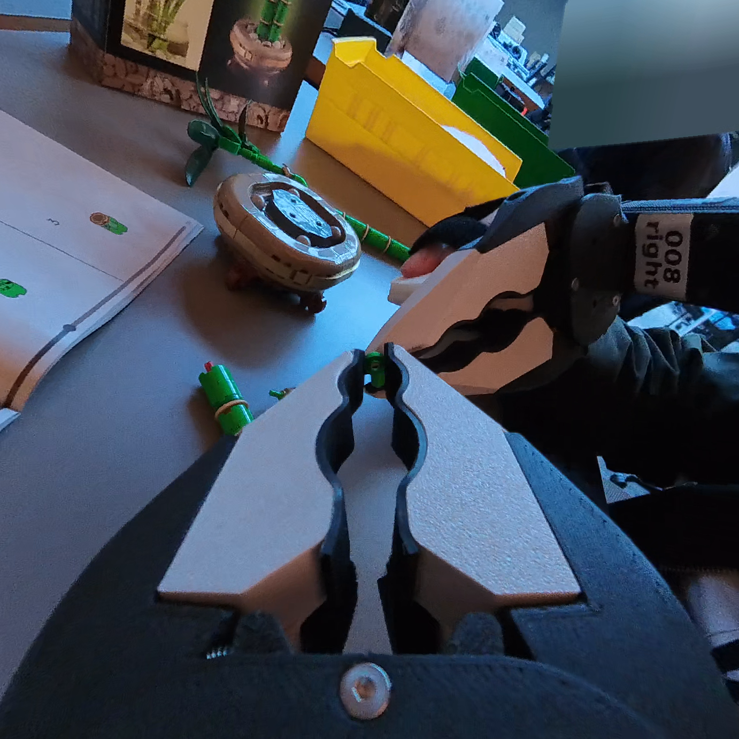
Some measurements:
Tell me how far into the scene point x=242, y=518 sits, measured from the camera. Use a full sentence. Answer: The camera sees point x=242, y=518 at a depth of 7.5 cm.
Identify the one closer to the camera: point x=146, y=681 or point x=103, y=459. Use a full sentence. Answer: In the depth comparison of point x=146, y=681 and point x=103, y=459, the closer one is point x=146, y=681.
Would you say point x=716, y=605 or point x=362, y=582 is farther from the camera? Use a full sentence. Answer: Of point x=716, y=605 and point x=362, y=582, the one farther from the camera is point x=716, y=605.
What distance separates point x=279, y=394 from the camera? Use a full sentence. Answer: The range from the camera to point x=279, y=394 is 24.6 cm.
